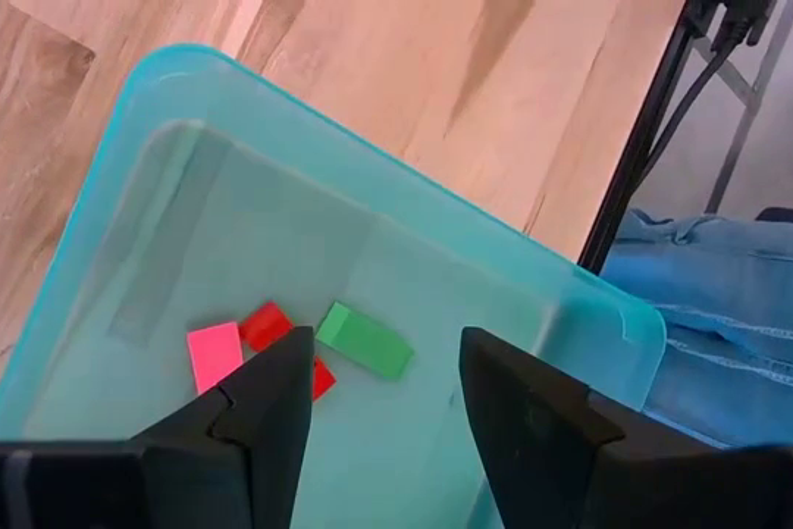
Question: In the real world, how wide is the green eraser located at 350,332 in m?
Answer: 0.022 metres.

Question: Tell me the distance from the viewpoint to the green eraser located at 350,332. [m]
Answer: 0.231 metres.

Question: Tell me the distance from the viewpoint to the red eraser located at 265,328. [m]
Answer: 0.213 metres.

